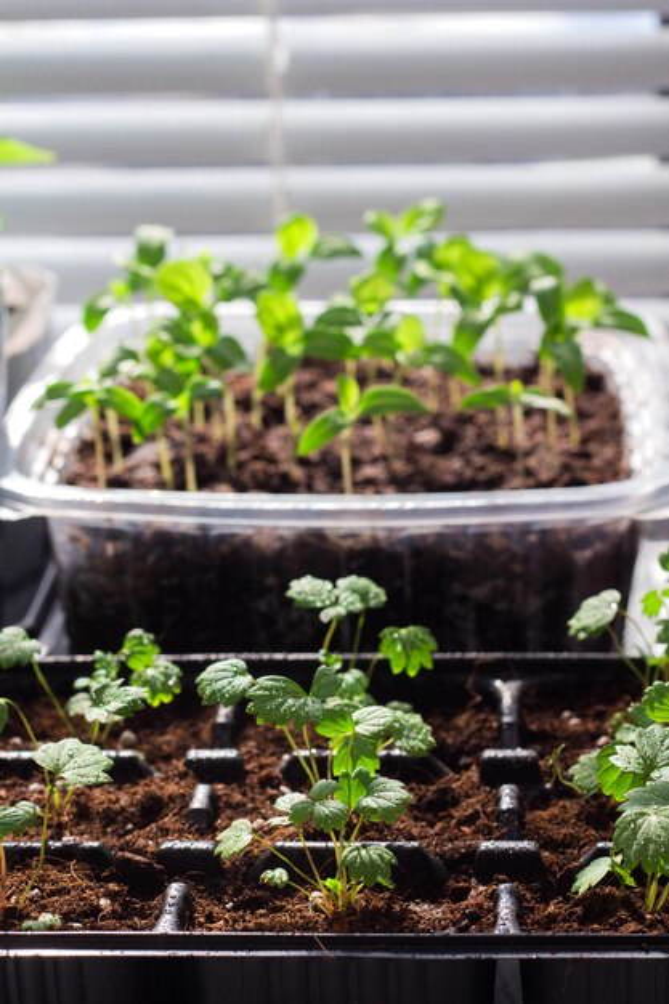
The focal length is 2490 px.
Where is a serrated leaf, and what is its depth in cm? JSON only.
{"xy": [74, 762], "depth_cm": 55.9}
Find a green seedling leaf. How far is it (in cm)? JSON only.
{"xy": [108, 701], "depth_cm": 57.7}
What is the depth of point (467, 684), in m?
0.652
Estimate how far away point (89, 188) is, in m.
0.839
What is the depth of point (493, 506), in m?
0.677
